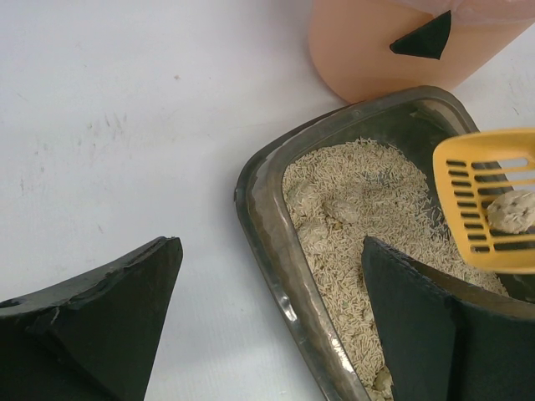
Operator: Which way, and how far, should the hand shift sideways to be centered on the yellow scoop (cm)? Leave out the unit. Count right as positive.
Robot: +14.8
Operator: Work out how far left or right the litter box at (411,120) is from the claw. Give it in cm. Leave out the unit. Positive means right.
Robot: +16.0
Operator: How far in front of the tool tip does the yellow scoop sit along the gripper's pointing direction, ignoring sideways offset (cm)? Leave out the unit.
Robot: 8.7
Operator: If the hand keeps moving straight where it points, how far until the fingertips are level with the litter box (cm)? Leave out the unit.
Robot: 22.8
